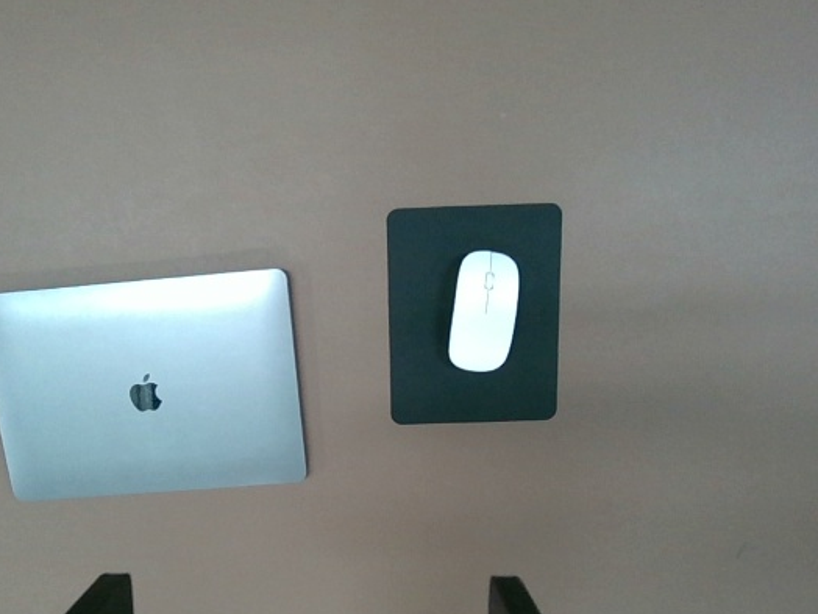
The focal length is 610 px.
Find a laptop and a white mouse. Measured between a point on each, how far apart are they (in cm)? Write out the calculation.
Laptop: pixel (136, 386), depth ≈ 59.8 cm
White mouse: pixel (484, 317), depth ≈ 56.0 cm
Gap in the image plane ≈ 34.1 cm
Depth gap = 59.8 - 56.0 = 3.8 cm
Total distance = √(gap in the image plane² + depth gap²) = √(34.1² + 3.8²) = 34.3 cm
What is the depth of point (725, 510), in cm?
62.2
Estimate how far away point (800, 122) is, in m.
0.548
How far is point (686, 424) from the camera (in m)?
0.605
